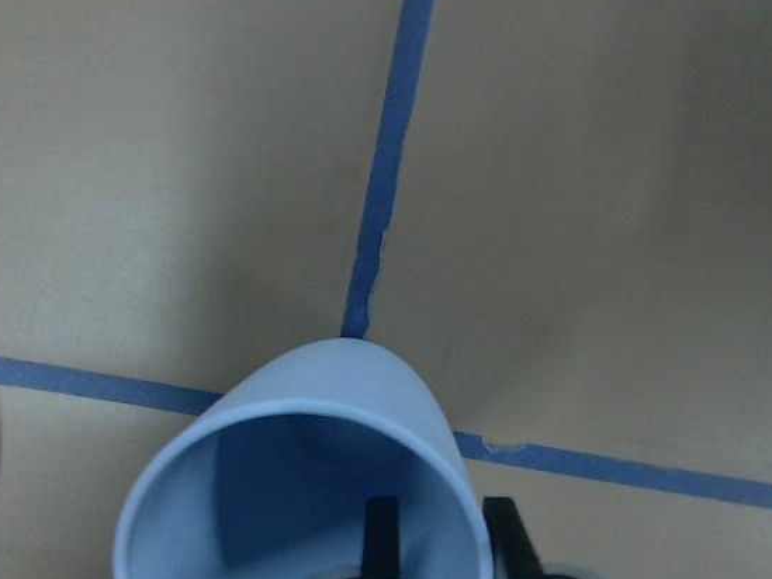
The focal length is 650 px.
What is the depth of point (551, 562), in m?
0.263
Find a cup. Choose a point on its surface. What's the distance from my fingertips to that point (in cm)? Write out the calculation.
Where the fingertips would meet: pixel (439, 537), depth ~ 16.0 cm
Cup: pixel (246, 509), depth ~ 19.9 cm
Forward = object depth - fingertip depth = 19.9 - 16.0 = 3.9 cm
Right of the fingertips ~ -5.6 cm
Down from the fingertips ~ 0.5 cm
Distance = sqrt(forward**2 + right**2 + down**2) = sqrt(3.9**2 + (-5.6)**2 + 0.5**2) = 6.8 cm
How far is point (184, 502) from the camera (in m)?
0.169
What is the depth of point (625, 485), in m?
0.258
